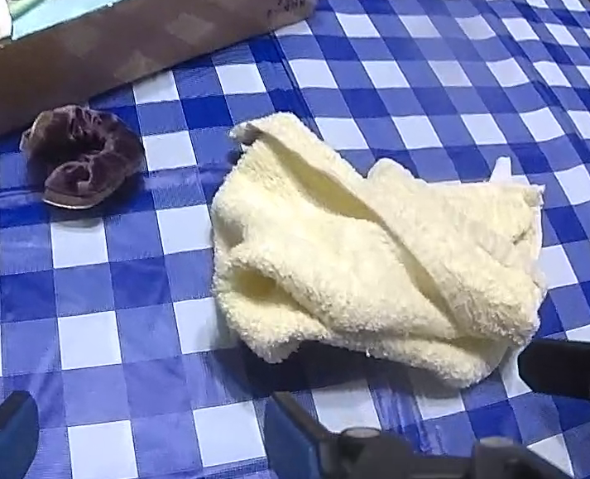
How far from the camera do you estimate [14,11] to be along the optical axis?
34.1cm

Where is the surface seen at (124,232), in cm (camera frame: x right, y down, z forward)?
(-8.8, -0.4, 31.0)

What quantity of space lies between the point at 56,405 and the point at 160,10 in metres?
0.23

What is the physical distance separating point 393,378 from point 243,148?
0.510ft

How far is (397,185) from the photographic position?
328mm

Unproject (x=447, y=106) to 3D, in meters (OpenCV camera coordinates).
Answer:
(0.110, -0.092, 0.419)

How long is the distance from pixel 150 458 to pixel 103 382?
0.137 feet

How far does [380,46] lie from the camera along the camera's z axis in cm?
44.2

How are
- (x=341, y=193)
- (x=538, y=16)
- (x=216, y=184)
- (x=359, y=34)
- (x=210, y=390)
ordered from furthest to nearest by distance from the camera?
1. (x=538, y=16)
2. (x=359, y=34)
3. (x=216, y=184)
4. (x=341, y=193)
5. (x=210, y=390)

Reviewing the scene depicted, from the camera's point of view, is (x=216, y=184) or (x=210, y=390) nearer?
(x=210, y=390)

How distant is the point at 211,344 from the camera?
11.29 inches

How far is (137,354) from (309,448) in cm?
18.5

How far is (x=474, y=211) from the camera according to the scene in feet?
1.15

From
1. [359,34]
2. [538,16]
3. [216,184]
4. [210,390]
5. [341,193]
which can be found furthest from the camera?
[538,16]

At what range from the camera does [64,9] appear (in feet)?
1.18

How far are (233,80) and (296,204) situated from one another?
12.2 cm

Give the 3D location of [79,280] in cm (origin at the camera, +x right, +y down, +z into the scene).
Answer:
(-10.5, 2.0, 28.9)

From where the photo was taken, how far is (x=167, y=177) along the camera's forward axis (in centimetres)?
33.5

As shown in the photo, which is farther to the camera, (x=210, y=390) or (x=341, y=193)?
(x=341, y=193)

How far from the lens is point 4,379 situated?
253 mm

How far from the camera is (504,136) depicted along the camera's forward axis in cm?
41.6

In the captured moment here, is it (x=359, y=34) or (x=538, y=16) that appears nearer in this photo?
(x=359, y=34)

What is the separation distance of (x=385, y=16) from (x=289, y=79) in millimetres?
128
